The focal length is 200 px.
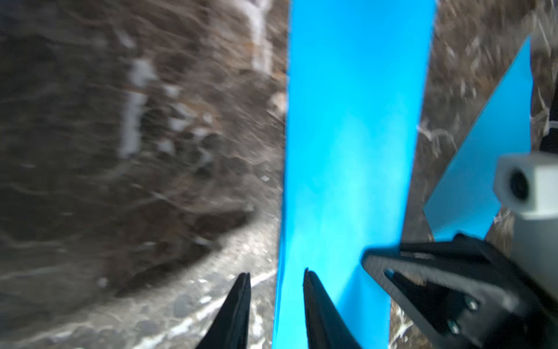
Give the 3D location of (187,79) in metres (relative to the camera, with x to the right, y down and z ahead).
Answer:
(-0.039, -0.038, 0.088)

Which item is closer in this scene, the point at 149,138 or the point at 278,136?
the point at 149,138

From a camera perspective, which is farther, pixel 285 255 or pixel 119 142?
pixel 285 255

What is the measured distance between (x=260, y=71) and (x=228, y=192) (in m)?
0.062

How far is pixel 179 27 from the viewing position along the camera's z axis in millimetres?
83

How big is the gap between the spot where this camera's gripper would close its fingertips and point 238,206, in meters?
0.040

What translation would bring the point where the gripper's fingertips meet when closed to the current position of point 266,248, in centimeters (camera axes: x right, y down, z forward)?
(-0.5, -0.4, 2.8)

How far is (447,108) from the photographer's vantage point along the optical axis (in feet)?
0.664

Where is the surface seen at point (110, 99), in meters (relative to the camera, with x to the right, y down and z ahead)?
(-0.064, -0.026, 0.077)

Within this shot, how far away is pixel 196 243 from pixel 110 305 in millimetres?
42

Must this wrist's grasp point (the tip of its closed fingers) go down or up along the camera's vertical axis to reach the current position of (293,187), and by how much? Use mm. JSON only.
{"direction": "up", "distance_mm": 40}

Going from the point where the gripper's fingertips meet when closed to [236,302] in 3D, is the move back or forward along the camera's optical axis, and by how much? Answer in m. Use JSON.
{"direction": "back", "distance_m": 0.022}

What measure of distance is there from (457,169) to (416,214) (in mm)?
88

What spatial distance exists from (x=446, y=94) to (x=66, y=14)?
0.278m

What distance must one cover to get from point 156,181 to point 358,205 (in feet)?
0.423

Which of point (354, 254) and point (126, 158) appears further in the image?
point (354, 254)

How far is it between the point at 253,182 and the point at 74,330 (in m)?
0.098

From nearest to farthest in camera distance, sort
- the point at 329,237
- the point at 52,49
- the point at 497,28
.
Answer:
the point at 52,49 → the point at 329,237 → the point at 497,28

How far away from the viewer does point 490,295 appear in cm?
10.7

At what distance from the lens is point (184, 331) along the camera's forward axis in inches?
4.20

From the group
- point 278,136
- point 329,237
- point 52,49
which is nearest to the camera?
point 52,49

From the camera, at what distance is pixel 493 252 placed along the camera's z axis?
0.122 meters

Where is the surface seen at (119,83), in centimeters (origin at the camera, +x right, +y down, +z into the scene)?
(-6.1, -3.2, 7.7)

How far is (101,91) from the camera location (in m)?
0.075

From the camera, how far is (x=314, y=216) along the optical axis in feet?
0.443

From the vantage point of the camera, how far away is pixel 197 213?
0.100 metres

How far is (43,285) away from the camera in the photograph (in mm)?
77
